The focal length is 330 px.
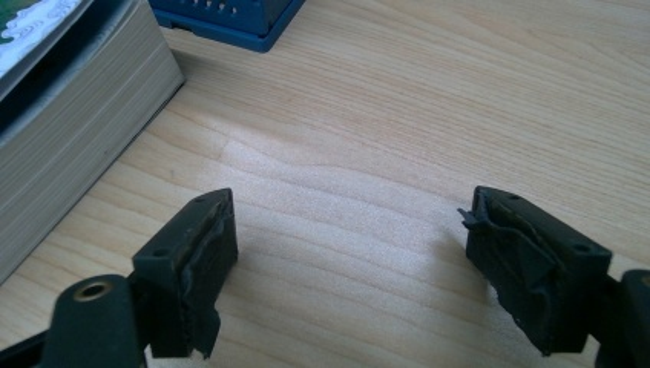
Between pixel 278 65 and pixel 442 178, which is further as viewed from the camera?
pixel 278 65

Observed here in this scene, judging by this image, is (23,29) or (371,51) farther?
(371,51)

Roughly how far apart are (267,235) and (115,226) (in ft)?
0.171

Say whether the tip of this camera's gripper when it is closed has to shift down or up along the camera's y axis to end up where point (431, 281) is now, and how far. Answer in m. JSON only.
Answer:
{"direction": "down", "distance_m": 0.024}

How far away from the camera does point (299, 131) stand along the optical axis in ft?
0.433

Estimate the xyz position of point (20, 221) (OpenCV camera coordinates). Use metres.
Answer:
(-0.092, 0.012, 0.100)

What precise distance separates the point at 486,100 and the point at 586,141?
0.041m

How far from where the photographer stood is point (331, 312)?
0.326 ft

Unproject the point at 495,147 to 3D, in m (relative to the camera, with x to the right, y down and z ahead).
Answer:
(0.066, -0.014, 0.129)

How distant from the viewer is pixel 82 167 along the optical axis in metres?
0.113

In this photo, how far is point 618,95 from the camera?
0.142m

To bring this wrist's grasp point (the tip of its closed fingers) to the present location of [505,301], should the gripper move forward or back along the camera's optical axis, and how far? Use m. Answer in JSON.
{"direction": "back", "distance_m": 0.035}

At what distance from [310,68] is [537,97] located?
99mm

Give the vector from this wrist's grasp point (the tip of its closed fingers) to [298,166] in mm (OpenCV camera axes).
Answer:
(-19, -13, 12)

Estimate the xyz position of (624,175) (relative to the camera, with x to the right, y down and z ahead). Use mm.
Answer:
(111, -3, 123)

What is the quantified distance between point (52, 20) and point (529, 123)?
16.7cm

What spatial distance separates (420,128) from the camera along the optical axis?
13.3 cm

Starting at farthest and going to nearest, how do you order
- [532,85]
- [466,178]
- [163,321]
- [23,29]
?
[532,85] → [466,178] → [23,29] → [163,321]

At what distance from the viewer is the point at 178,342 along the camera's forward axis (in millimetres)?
62

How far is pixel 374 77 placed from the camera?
147 millimetres

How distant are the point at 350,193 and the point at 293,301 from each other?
41 millimetres

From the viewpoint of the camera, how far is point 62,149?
4.08 inches

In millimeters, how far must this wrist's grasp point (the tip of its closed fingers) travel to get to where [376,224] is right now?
11

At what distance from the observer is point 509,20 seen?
0.167m

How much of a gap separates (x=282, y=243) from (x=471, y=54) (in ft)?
0.403

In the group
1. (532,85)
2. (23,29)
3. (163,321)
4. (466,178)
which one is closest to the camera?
(163,321)
